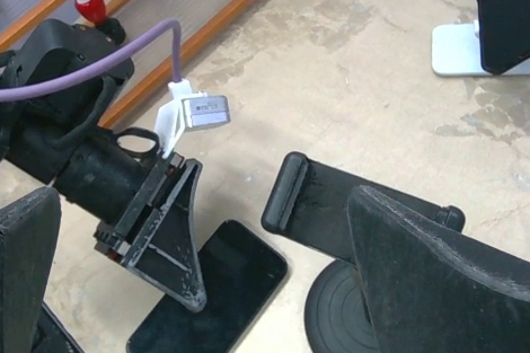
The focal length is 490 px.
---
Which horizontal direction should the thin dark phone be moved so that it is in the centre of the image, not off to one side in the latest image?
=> right
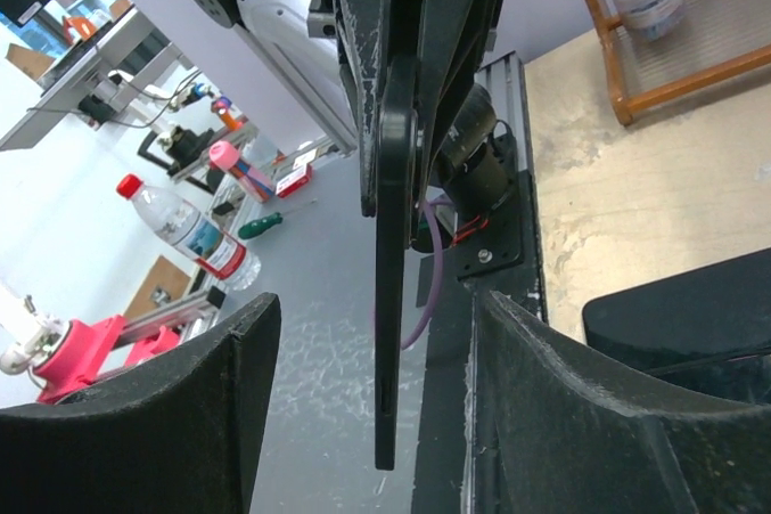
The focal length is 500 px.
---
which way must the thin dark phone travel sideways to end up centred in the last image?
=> left
